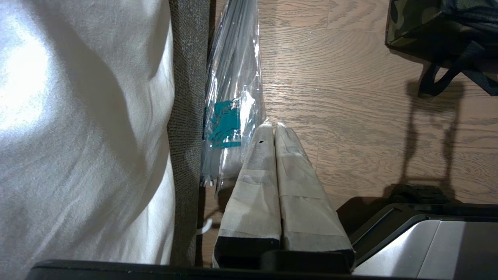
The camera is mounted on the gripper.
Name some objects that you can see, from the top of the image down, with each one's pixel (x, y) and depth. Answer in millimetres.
1. camouflage storage bag: [456, 36]; 444 mm
2. white bed sheet: [86, 87]; 141 mm

